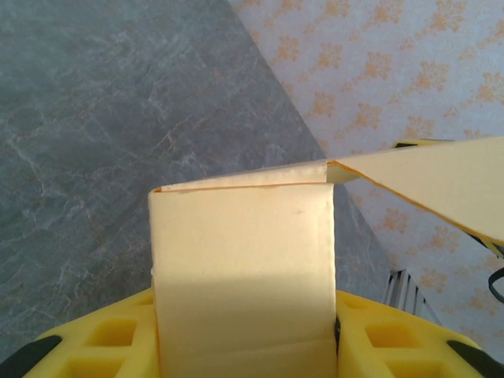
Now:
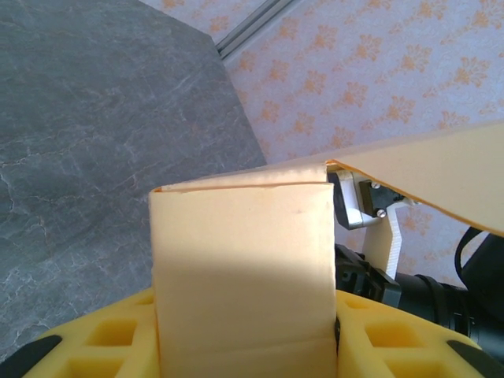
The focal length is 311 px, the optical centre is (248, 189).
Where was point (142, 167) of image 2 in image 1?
[175, 124]
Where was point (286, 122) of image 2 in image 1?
[308, 57]
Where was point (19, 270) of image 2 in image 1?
[71, 265]
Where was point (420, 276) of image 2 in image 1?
moved
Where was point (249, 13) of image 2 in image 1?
out of view
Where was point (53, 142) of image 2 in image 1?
[69, 104]
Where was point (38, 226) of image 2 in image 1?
[78, 208]
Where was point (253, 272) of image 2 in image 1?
moved
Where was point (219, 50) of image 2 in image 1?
out of view
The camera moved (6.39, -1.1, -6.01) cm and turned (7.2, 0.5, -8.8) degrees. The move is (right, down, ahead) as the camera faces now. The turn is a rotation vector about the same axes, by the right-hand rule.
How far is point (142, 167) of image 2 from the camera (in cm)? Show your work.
In image 1: (175, 124)
Lens distortion: small
Corrected for the turn = (175, 124) rotated by (-7.2, -0.5, 8.8) degrees = (181, 153)
Shift in x = 181 − 142 = 39 px
Pixels from centre = 181 − 248 = -67 px
Depth = (focal length × move right − pixels from centre × move ahead) ÷ shift = (311 × 6.39 − (-67) × (-6.01)) ÷ 39 = (1987.29 − 402.67) ÷ 39 = 1584.62 ÷ 39 = 40.6 cm
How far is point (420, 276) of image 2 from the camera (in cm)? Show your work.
In image 1: it moved, so can't triangulate
Depth ≈ 22.1 cm
